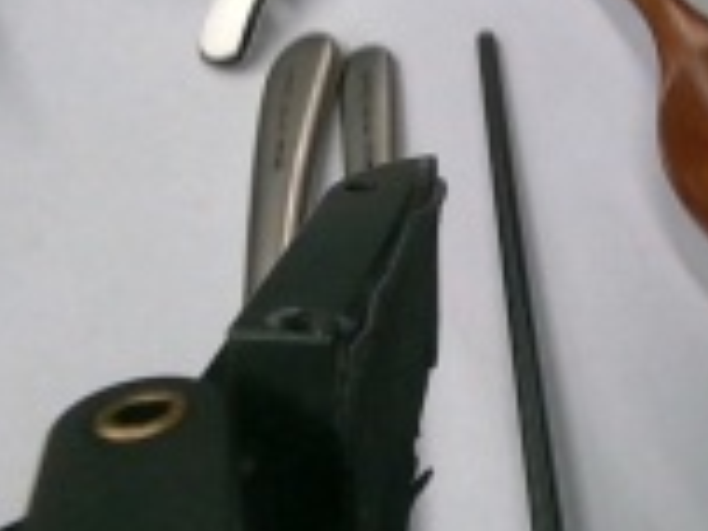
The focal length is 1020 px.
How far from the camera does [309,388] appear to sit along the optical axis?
0.071 m

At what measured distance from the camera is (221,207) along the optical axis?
0.233 metres

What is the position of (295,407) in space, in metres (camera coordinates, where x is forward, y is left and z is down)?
(0.071, 0.003, 0.009)

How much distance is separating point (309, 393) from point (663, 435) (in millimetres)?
121

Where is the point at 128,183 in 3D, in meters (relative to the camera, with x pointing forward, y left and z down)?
(0.245, 0.050, -0.019)

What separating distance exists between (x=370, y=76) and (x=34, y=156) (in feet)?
0.273

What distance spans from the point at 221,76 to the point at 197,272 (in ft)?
0.178

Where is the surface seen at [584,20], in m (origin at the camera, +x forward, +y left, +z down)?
(0.225, -0.053, -0.056)

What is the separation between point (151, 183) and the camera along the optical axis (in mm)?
242

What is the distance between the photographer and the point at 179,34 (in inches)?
10.45

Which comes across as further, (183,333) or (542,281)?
(183,333)

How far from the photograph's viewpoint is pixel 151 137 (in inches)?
9.85

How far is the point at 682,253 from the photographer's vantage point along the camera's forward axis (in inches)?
7.46

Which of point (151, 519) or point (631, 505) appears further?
point (631, 505)

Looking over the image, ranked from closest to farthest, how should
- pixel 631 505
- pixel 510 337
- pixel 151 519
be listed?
pixel 151 519 < pixel 631 505 < pixel 510 337

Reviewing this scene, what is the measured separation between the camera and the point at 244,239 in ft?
0.742

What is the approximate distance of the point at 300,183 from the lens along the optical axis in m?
0.222

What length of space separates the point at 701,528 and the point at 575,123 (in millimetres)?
89

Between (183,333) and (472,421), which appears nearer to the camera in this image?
(472,421)

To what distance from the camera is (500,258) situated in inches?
7.92

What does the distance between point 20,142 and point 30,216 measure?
0.024 meters

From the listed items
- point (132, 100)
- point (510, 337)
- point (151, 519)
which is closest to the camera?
point (151, 519)
